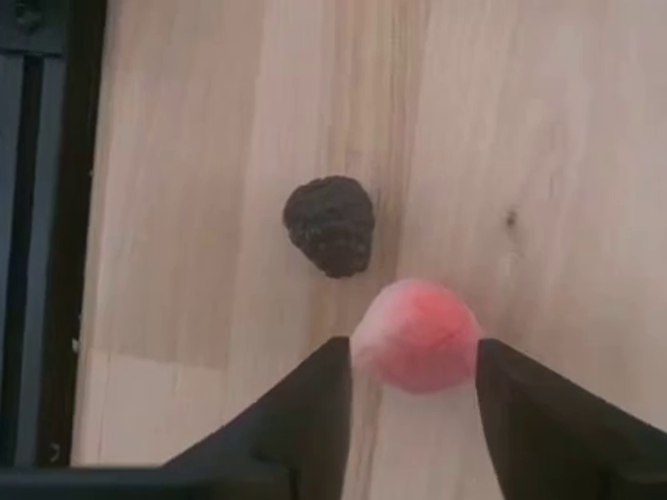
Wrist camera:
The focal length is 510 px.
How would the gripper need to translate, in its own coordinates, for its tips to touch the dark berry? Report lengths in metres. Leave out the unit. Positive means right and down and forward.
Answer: [-0.021, -0.025, 0.025]
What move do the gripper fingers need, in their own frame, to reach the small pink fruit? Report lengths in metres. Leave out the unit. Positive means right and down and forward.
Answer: [-0.001, -0.001, 0.013]
